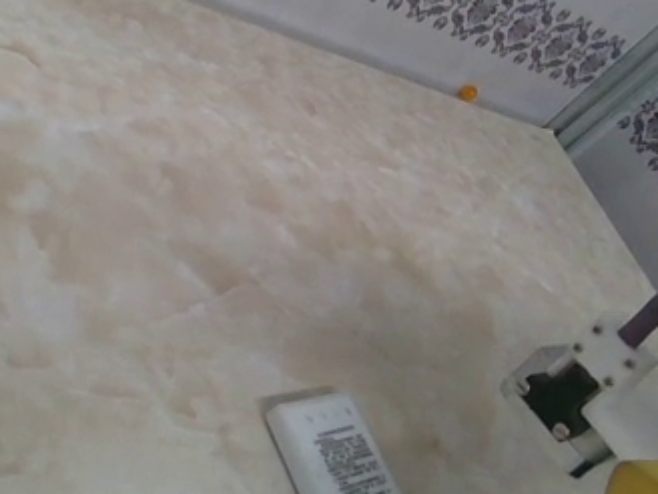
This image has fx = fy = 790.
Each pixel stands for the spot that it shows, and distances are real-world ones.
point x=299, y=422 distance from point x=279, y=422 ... 1 cm.
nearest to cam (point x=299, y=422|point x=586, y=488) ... Point x=299, y=422.
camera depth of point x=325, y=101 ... 60 cm.
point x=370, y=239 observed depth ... 52 cm.
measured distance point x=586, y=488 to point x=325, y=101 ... 31 cm.
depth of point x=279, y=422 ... 36 cm.
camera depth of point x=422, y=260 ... 54 cm.
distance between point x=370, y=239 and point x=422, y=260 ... 4 cm.
